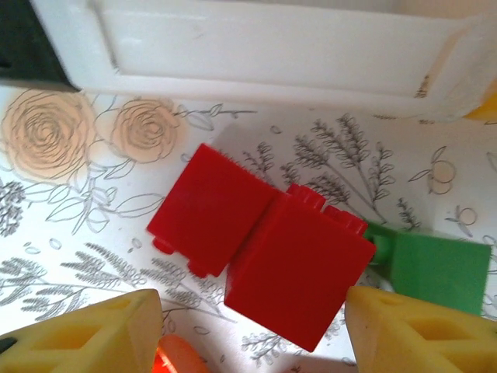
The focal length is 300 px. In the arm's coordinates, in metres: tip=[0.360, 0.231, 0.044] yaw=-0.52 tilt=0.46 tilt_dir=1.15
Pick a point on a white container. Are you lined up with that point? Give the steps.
White container: at (359, 54)
Where the gripper would land: (254, 301)
Error right in the image ≈ 0.030 m
Error up in the image ≈ 0.070 m
Image right, in the arm's axes = (cos(yaw), sin(yaw)) = (cos(-0.52), sin(-0.52)) = (0.868, -0.497)
Image up, in the arm's axes = (-sin(yaw), cos(yaw)) = (0.497, 0.868)
Move = error right · image right + error up · image up = 0.030 · (0.868, -0.497) + 0.070 · (0.497, 0.868) = (0.061, 0.046) m
Goal = tip + move = (0.360, 0.231) + (0.061, 0.046) = (0.421, 0.277) m
Distance to move = √(0.061² + 0.046²) = 0.076 m
Lined up (within 0.02 m)? 0.076 ≥ 0.02, so no
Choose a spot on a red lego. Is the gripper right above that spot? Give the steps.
Red lego: at (292, 272)
Where the gripper would land: (254, 301)
Error right in the image ≈ 0.012 m
Error up in the image ≈ 0.009 m
Image right, in the arm's axes = (cos(yaw), sin(yaw)) = (cos(-0.52), sin(-0.52)) = (0.868, -0.497)
Image up, in the arm's axes = (-sin(yaw), cos(yaw)) = (0.497, 0.868)
Move = error right · image right + error up · image up = 0.012 · (0.868, -0.497) + 0.009 · (0.497, 0.868) = (0.015, 0.002) m
Goal = tip + move = (0.360, 0.231) + (0.015, 0.002) = (0.375, 0.233) m
Distance to move = √(0.015² + 0.002²) = 0.015 m
Lined up (within 0.02 m)? 0.015 < 0.02, so yes
